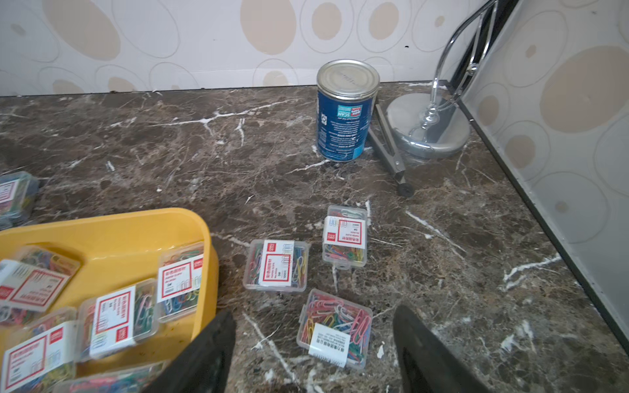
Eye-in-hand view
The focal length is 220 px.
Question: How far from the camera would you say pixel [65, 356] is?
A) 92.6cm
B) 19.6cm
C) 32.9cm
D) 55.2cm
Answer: B

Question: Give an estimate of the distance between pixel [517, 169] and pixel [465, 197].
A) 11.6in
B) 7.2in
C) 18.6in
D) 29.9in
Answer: B

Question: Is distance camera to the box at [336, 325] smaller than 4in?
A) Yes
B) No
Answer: B

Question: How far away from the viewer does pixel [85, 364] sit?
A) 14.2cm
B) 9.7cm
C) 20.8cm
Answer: C

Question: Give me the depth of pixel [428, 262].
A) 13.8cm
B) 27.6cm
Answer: B

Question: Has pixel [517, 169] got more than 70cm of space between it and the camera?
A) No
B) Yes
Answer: A

